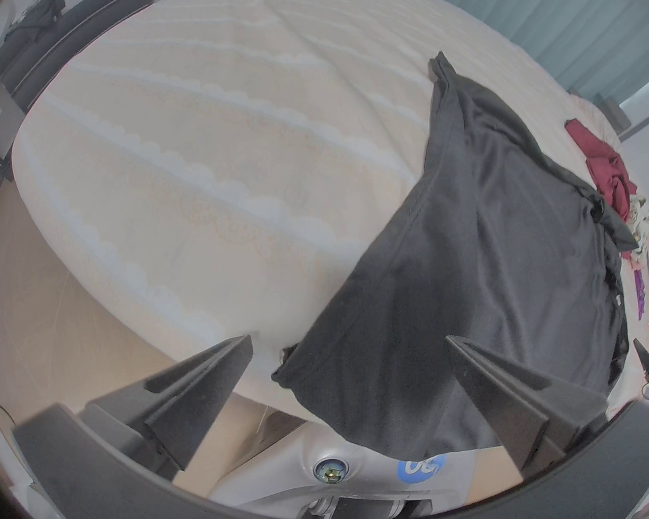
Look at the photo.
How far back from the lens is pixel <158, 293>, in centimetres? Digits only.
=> 11.0
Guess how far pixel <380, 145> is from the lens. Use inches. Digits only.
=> 5.5
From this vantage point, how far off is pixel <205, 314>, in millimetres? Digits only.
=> 111
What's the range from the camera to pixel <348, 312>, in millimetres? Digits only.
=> 107
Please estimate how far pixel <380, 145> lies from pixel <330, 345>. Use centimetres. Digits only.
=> 14.1
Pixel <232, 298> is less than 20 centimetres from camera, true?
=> Yes
